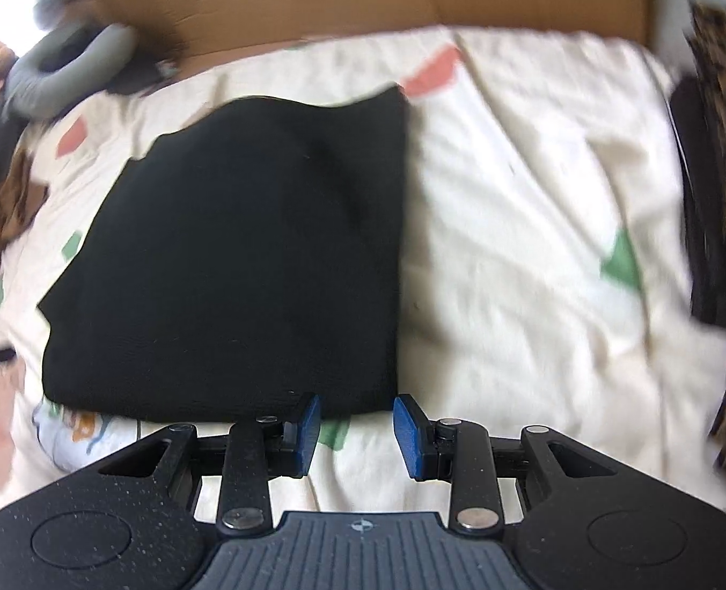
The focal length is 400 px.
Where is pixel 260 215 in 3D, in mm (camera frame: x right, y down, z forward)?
(-72, -56, 273)

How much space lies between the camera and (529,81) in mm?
280

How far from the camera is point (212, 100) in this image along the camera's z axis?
437mm

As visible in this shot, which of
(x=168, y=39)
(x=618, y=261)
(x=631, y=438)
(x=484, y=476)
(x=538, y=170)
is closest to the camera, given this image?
(x=484, y=476)

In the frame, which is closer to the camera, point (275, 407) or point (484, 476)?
point (484, 476)

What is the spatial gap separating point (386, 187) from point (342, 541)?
0.23m

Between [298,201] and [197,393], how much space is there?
144 mm

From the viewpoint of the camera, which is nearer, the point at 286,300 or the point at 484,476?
the point at 484,476

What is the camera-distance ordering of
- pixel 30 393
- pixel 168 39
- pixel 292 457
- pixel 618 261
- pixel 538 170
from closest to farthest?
pixel 292 457
pixel 618 261
pixel 538 170
pixel 30 393
pixel 168 39

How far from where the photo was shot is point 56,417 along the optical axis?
275 mm

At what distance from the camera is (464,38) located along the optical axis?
0.34 metres

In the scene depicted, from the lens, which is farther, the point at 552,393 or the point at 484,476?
the point at 552,393

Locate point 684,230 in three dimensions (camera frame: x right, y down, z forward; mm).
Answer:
(195, -42, 183)

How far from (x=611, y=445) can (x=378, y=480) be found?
0.381ft

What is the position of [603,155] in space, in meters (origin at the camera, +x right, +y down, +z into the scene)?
(0.157, -0.093, 0.217)

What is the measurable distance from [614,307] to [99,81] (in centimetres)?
80.7

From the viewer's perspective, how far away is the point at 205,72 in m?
0.49

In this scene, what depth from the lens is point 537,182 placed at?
0.23 metres

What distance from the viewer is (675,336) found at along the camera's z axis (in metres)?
0.16

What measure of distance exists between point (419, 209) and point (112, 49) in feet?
2.28

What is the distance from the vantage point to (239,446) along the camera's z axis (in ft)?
0.27

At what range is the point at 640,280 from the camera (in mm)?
180

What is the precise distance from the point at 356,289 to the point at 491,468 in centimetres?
16.0
